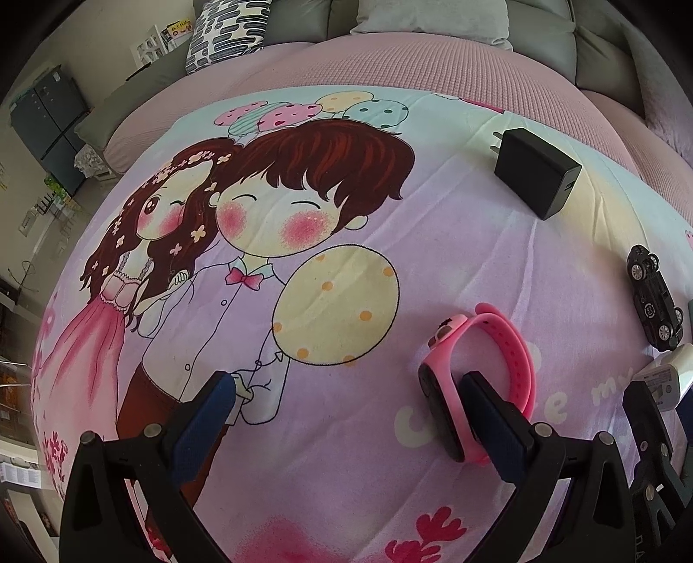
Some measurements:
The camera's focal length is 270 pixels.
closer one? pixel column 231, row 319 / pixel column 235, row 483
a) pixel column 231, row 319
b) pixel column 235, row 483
b) pixel column 235, row 483
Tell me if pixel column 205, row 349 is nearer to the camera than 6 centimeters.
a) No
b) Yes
a) No
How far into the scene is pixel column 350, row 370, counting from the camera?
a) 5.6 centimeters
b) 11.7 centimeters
b) 11.7 centimeters
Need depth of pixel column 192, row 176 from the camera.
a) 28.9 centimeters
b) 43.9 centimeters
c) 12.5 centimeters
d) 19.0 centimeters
d) 19.0 centimeters
